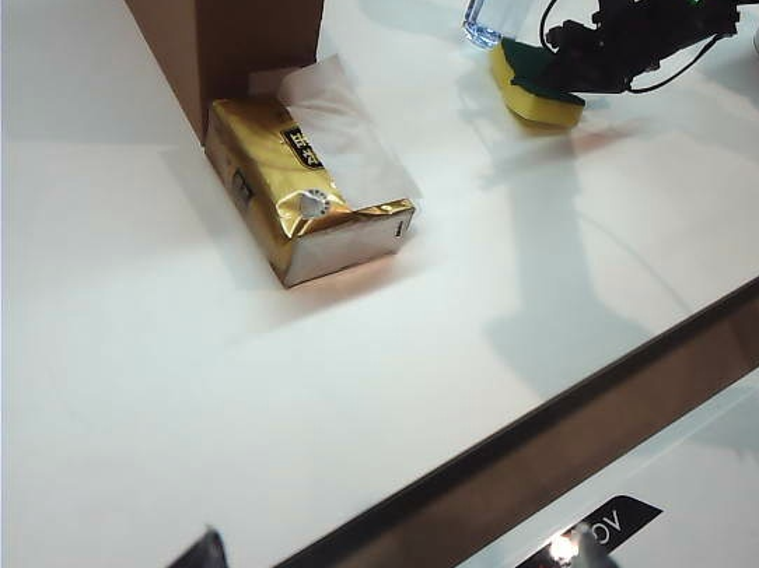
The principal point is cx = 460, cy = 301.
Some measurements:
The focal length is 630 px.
Input: Relative to the camera, what is the 3D location of the tissue pack? Give three values in cm along the axes x right, y down, z forward.
Output: (-9.9, -4.4, 42.9)
